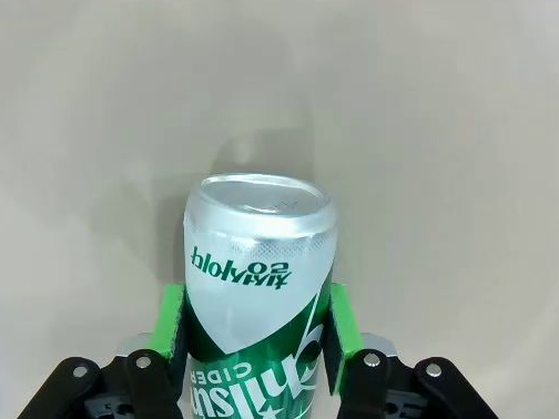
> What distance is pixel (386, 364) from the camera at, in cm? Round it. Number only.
10
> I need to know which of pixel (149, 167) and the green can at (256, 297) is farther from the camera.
pixel (149, 167)
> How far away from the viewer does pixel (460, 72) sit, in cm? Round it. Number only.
16
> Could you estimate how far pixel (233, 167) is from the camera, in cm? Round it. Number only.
15
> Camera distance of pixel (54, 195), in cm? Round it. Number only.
15
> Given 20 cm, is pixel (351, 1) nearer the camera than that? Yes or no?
Yes.
